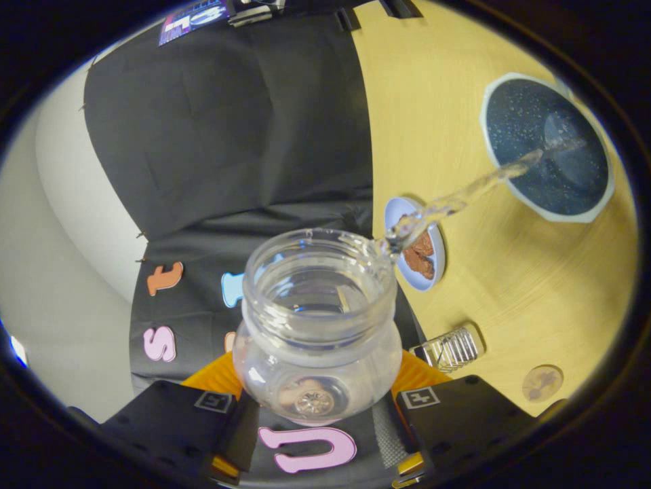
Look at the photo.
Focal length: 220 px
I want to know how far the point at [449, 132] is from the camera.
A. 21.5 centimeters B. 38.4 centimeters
A
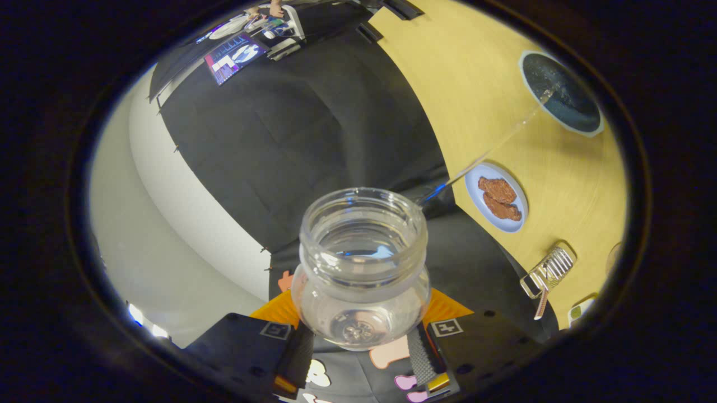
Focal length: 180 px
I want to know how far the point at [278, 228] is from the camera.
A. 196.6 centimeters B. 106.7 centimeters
B
